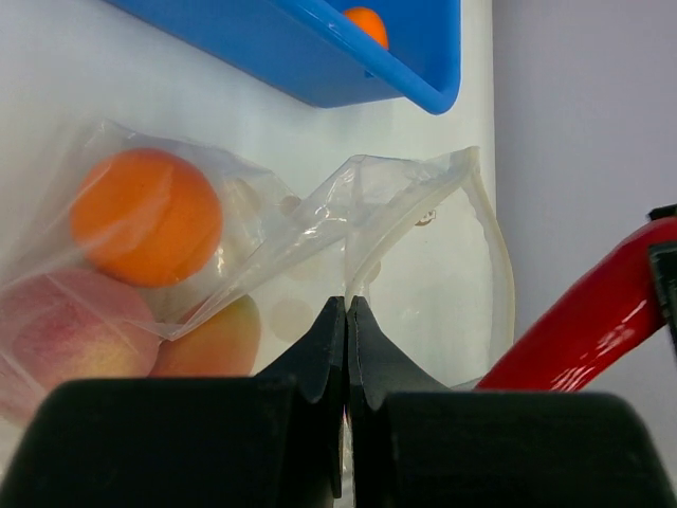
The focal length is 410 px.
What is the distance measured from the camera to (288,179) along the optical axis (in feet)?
1.184

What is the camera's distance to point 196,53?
0.299 meters

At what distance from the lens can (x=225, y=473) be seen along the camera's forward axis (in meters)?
0.030

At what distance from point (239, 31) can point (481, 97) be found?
544mm

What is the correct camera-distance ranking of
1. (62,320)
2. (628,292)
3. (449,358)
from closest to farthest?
(628,292)
(62,320)
(449,358)

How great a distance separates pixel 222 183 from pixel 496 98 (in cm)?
64.1

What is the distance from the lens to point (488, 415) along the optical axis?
32mm

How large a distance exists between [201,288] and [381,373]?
222 millimetres

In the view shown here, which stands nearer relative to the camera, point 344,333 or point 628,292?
point 344,333

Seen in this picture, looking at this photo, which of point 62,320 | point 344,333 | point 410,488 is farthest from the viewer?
point 62,320

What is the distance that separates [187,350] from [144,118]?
153 millimetres

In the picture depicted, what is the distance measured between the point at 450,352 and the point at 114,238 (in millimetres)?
496

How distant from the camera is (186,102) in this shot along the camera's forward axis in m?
0.292

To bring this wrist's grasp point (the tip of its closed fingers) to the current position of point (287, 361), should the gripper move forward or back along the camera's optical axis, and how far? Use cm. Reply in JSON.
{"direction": "back", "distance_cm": 6.0}

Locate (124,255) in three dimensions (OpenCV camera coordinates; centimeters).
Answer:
(-11.9, 0.0, 22.2)

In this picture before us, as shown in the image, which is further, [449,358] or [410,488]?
[449,358]

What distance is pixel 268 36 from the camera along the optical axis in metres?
0.258

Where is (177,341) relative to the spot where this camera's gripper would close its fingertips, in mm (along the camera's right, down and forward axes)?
(-101, 33, 98)

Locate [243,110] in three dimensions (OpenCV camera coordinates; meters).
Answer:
(-0.080, -0.115, 0.329)

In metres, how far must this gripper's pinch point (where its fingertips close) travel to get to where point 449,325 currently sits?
0.487

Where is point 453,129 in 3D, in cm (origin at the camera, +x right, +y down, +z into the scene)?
(16.1, -18.5, 60.8)

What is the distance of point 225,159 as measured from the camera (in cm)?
31.3

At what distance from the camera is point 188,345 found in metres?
0.251

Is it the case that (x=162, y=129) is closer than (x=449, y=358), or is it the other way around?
(x=162, y=129)

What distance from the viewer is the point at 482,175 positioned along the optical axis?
69.1 centimetres

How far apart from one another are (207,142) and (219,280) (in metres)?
0.102

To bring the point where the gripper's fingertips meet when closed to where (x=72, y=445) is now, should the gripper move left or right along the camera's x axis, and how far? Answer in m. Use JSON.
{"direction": "left", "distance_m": 0.022}
